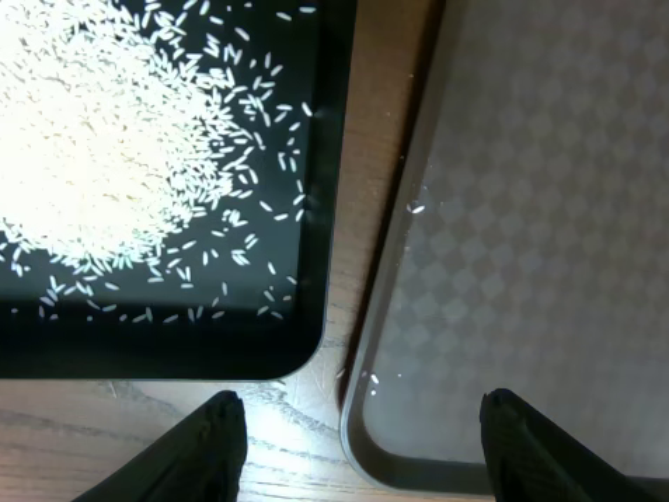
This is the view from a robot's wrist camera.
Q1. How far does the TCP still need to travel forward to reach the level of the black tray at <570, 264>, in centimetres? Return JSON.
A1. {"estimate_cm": 15.8}

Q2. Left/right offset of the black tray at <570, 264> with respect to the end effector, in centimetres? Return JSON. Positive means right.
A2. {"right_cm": 12.0}

